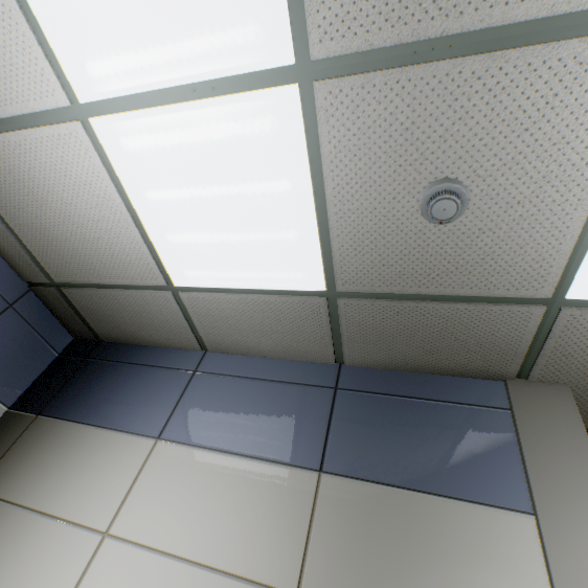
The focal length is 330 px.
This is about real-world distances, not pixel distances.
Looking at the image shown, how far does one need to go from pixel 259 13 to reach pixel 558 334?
1809mm

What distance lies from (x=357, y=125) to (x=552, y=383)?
5.60 ft

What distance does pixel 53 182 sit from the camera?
175cm

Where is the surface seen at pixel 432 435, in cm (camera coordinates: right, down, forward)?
(72, 74, 173)

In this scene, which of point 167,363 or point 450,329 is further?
point 167,363

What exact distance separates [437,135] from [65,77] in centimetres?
149

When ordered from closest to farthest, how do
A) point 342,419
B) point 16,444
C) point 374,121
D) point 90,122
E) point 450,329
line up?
point 374,121, point 90,122, point 450,329, point 342,419, point 16,444

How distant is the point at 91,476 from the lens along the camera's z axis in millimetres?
1860

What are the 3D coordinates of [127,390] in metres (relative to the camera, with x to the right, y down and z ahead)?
(-1.17, 0.68, 2.30)

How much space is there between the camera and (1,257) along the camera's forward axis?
2.31 m

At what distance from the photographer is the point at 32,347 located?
2.52 m

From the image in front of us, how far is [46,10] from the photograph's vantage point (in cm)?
123

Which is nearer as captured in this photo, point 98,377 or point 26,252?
point 26,252

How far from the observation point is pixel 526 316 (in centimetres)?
158

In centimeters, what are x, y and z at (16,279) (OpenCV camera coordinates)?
(-202, -10, 240)

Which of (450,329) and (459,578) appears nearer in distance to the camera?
(459,578)

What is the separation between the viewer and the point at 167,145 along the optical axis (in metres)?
1.46

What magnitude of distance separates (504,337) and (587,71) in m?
1.12

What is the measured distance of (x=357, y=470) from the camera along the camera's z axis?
1.66 metres

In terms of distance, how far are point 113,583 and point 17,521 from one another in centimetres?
73

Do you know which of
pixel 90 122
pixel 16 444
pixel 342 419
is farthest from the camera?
pixel 16 444

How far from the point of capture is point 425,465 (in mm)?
1631

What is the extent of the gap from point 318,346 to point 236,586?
1231 mm
